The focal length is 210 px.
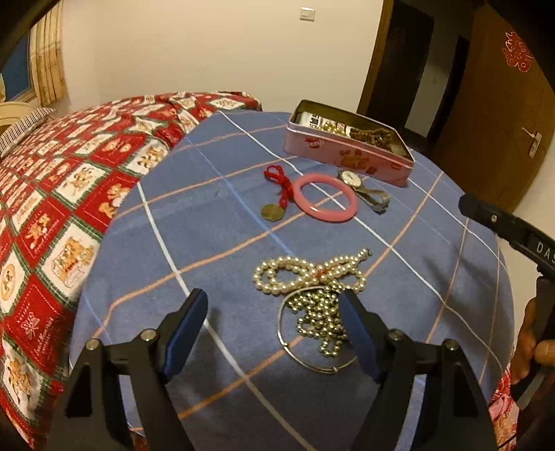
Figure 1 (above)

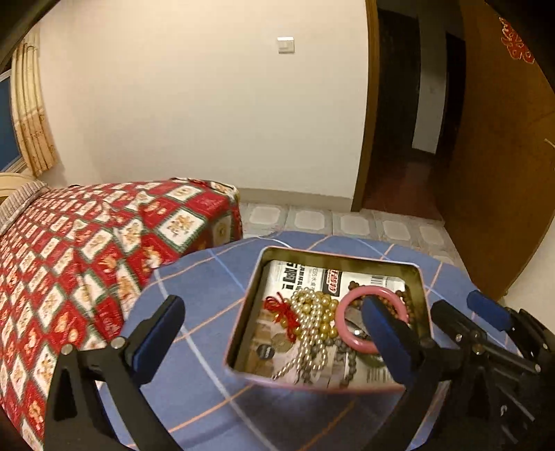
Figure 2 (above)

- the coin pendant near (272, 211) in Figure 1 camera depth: 21.1cm
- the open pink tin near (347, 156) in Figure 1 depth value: 26.9cm
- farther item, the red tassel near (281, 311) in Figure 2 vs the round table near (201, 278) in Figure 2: The round table
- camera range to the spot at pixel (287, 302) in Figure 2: 22.7cm
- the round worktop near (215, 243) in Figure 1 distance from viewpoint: 17.4cm
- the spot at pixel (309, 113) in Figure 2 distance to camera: 101.9cm
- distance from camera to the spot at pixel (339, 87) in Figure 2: 88.2cm
